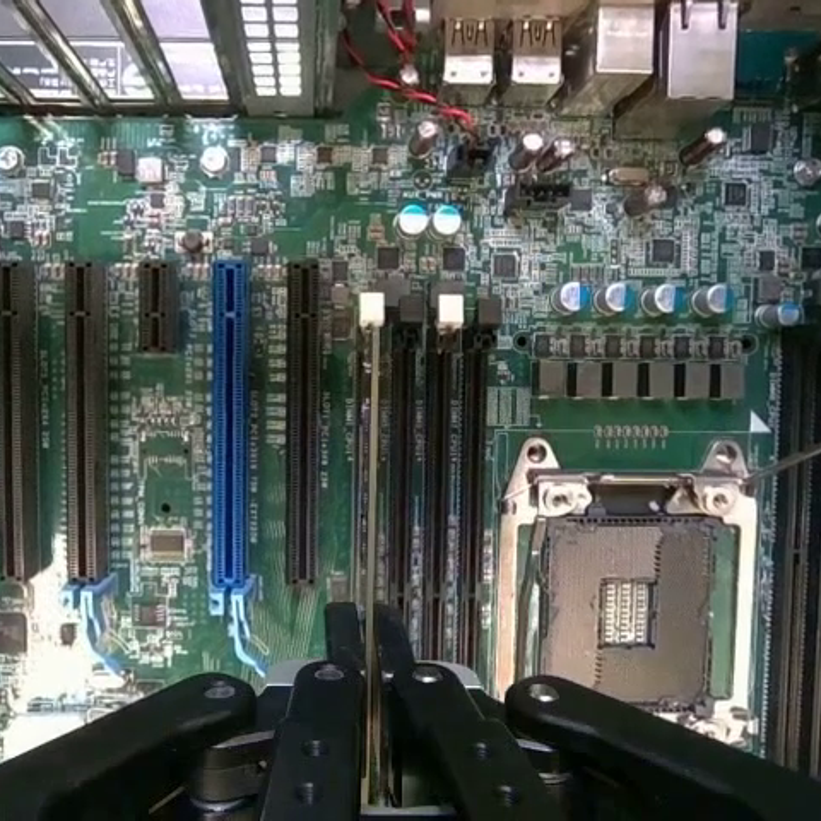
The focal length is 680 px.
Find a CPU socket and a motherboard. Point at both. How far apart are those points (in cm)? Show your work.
CPU socket: pixel (628, 590), depth ≈ 19.6 cm
Motherboard: pixel (175, 206), depth ≈ 19.2 cm
Gap in the image plane ≈ 17.3 cm
Depth gap = 19.6 − 19.2 = 0.4 cm
Total distance = √(gap in the image plane² + depth gap²) = √(17.3² + 0.4²) = 17.3 cm
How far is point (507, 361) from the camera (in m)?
0.194
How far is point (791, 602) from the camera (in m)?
0.198
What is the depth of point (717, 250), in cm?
19.3
